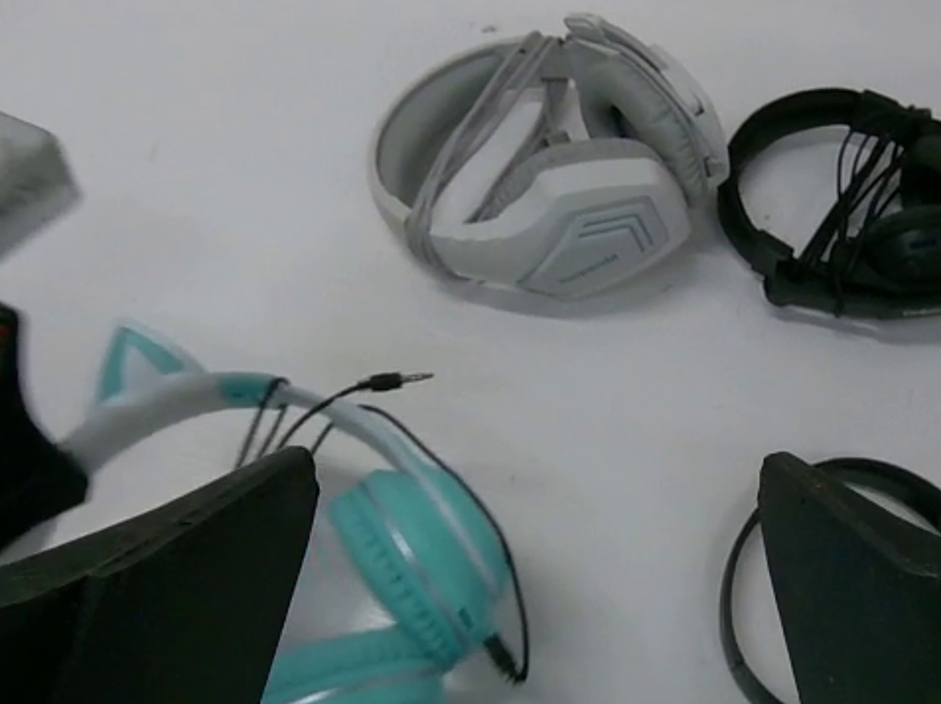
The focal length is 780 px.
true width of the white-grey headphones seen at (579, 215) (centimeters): 19
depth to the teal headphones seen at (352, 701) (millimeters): 274
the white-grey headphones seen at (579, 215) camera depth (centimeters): 42
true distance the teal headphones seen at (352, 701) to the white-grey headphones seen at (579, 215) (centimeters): 26
